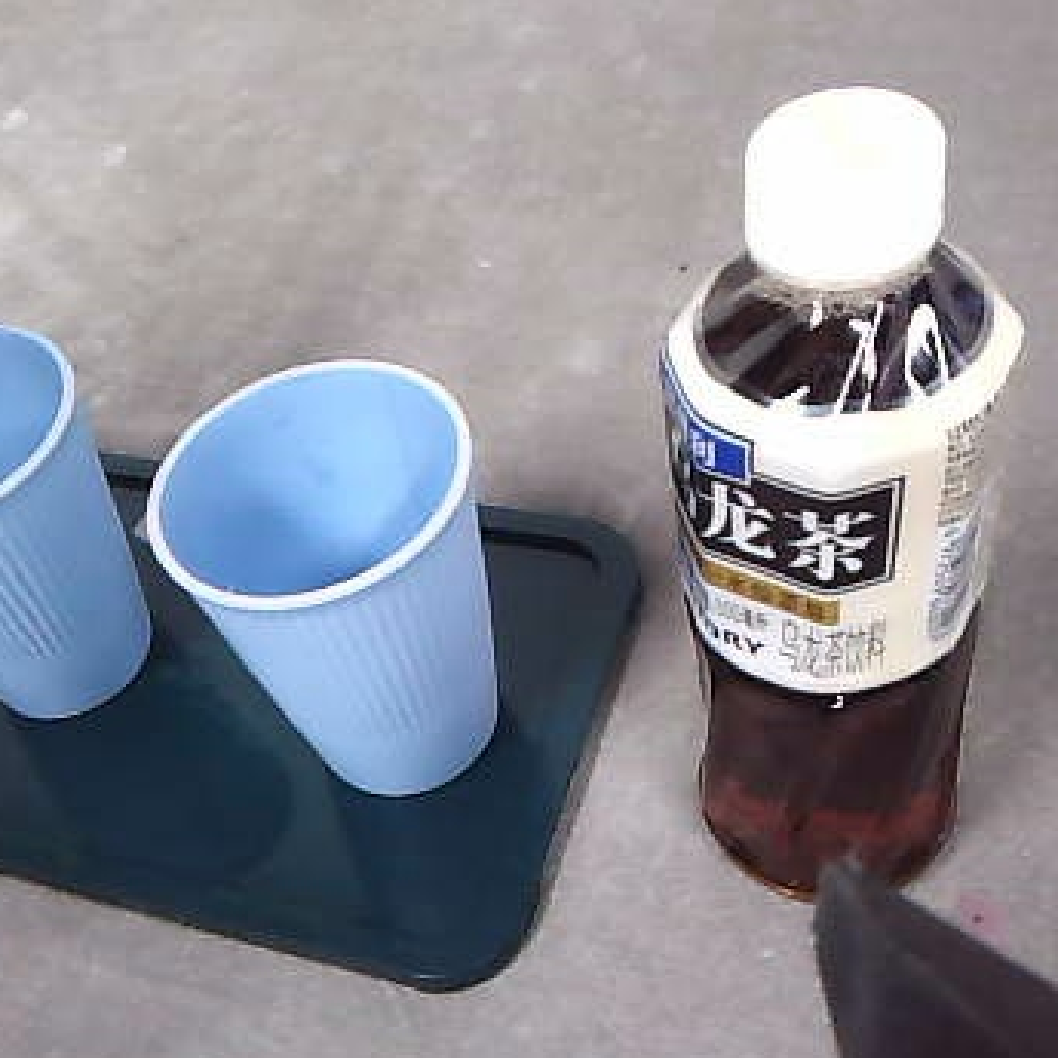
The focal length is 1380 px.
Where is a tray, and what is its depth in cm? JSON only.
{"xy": [176, 801], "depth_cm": 41.3}
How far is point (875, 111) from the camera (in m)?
0.224
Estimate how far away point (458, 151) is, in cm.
59.4
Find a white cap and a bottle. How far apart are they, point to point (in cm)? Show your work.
White cap: pixel (844, 164), depth ≈ 21.9 cm
Bottle: pixel (838, 369), depth ≈ 23.0 cm
Offset in the image plane ≈ 3.1 cm
Depth offset = 23.0 - 21.9 = 1.1 cm
Total distance = √(offset in the image plane² + depth offset²) = √(3.1² + 1.1²) = 3.3 cm
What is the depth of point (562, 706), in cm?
40.3
